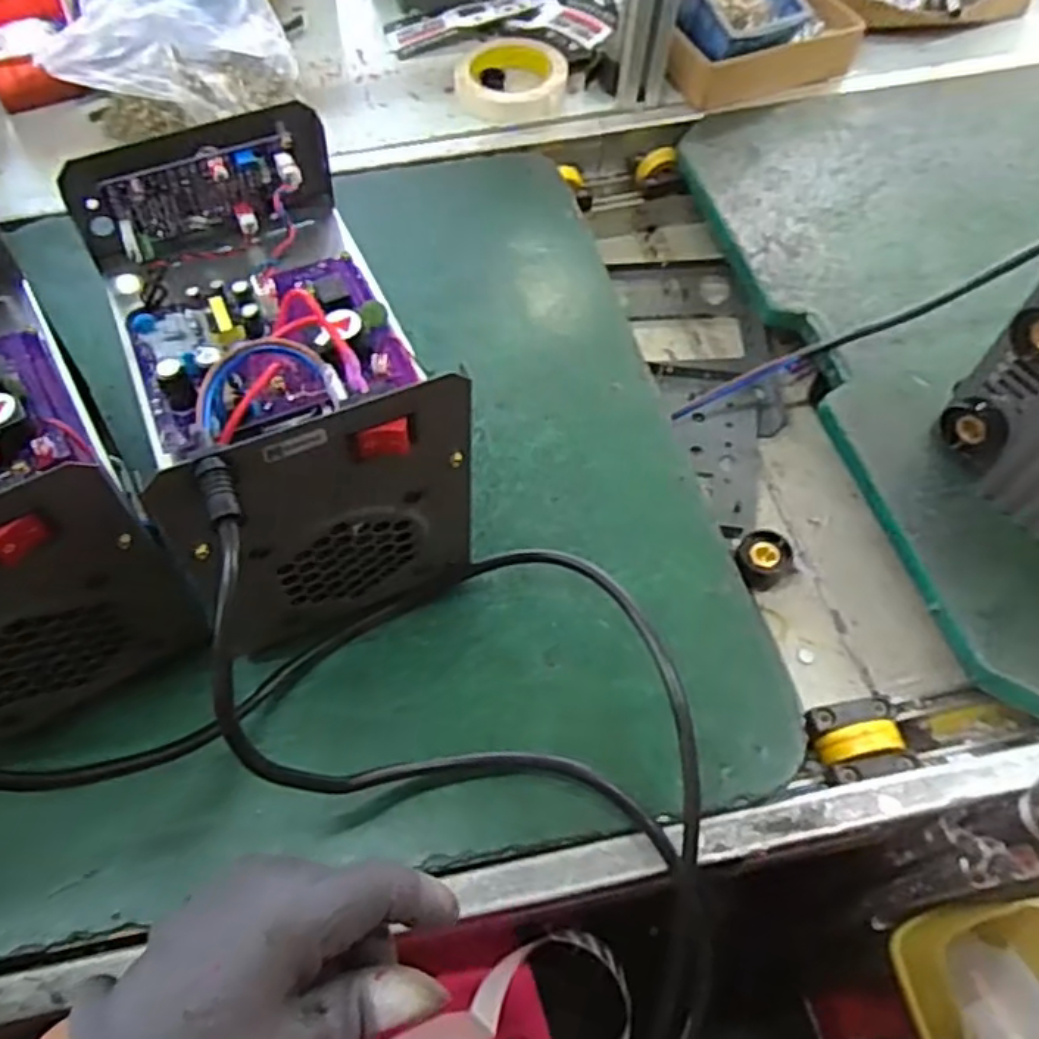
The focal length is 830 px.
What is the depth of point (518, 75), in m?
0.78
